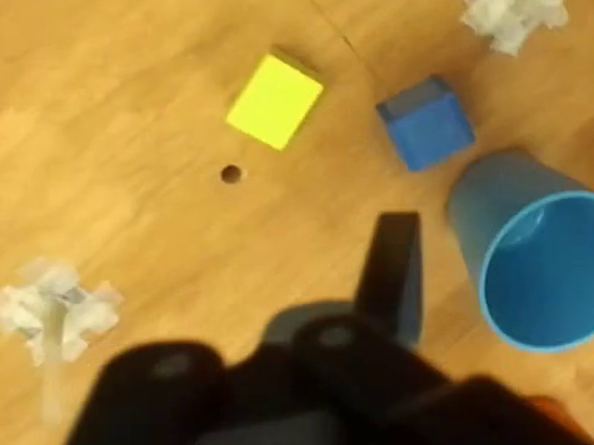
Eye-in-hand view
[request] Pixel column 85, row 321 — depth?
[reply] Maybe 45.8 centimetres.
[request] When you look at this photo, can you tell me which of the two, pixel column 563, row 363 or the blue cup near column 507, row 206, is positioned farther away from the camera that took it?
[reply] pixel column 563, row 363
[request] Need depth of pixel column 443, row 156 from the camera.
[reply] 41.7 centimetres, roughly.
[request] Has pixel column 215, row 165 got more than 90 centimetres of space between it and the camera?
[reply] no
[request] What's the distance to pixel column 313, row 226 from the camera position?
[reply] Roughly 45.4 centimetres.
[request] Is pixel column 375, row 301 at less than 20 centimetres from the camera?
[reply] yes
